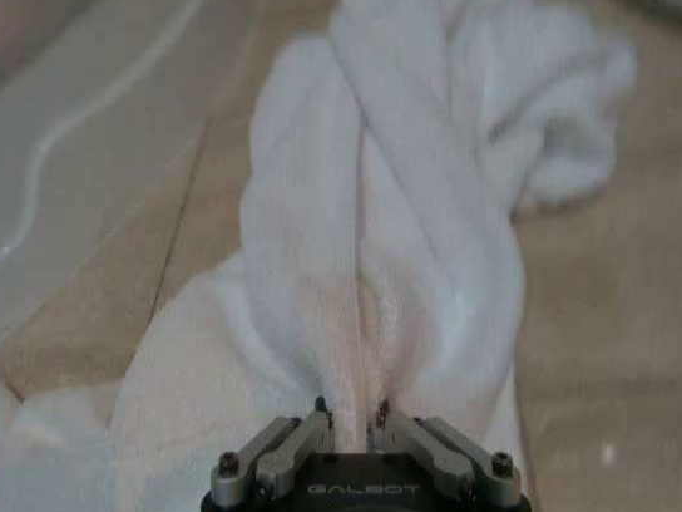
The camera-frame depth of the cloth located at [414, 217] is 258 mm.
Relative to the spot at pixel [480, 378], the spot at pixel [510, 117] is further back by 80 mm.
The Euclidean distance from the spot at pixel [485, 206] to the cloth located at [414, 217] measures 44 mm.
